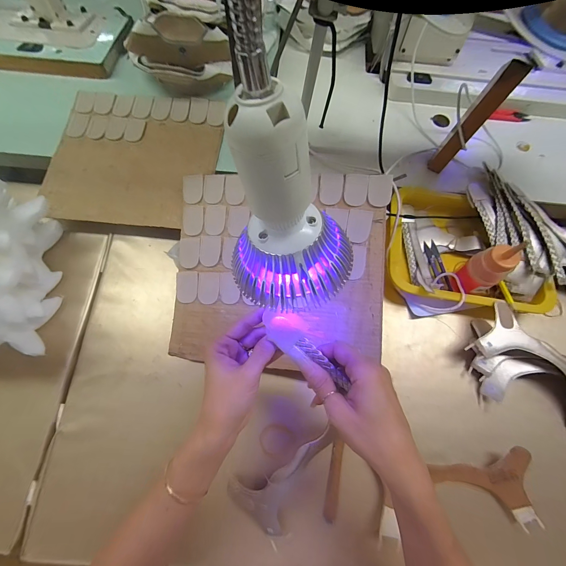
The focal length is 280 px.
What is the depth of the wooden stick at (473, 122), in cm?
43.0
